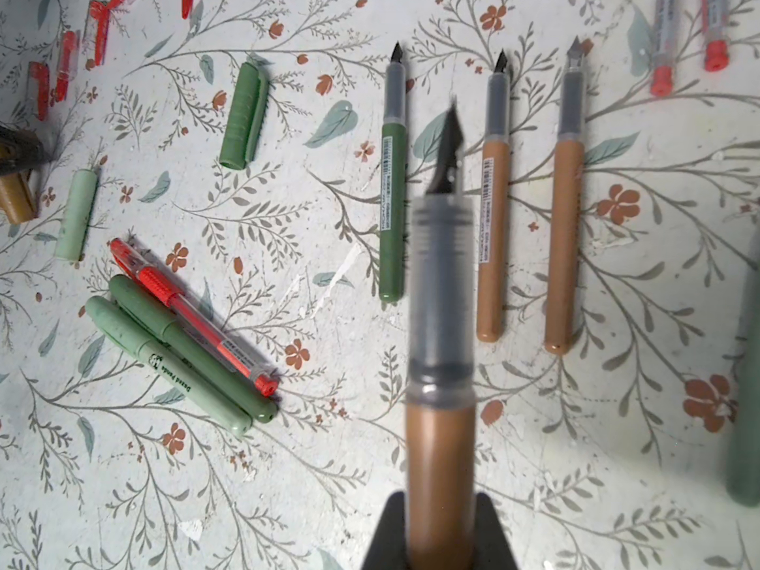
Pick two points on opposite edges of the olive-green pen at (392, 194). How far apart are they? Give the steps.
True size ≈ 12.1 cm
Endpoints: (390, 302), (396, 44)
Apparent size = √((396 − 390)² + (302 − 44)²) = 258 px
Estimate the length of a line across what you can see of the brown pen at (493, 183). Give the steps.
True size ≈ 11.8 cm
Endpoints: (489, 341), (498, 58)
Apparent size = √((498 − 489)² + (341 − 58)²) = 283 px
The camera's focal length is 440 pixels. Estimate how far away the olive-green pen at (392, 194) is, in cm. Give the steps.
Depth = focal length × true size / apparent size = 440 × 12.1 / 258 = 20.6 cm
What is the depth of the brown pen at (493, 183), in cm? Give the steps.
Depth = focal length × true size / apparent size = 440 × 11.8 / 283 = 18.3 cm
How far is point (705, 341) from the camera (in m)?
0.159
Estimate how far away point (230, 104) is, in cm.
26.7
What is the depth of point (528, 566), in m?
0.167
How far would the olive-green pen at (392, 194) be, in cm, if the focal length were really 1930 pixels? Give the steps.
Depth = focal length × true size / apparent size = 1930 × 12.1 / 258 = 90.5 cm
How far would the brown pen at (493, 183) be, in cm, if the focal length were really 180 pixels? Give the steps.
Depth = focal length × true size / apparent size = 180 × 11.8 / 283 = 7.5 cm
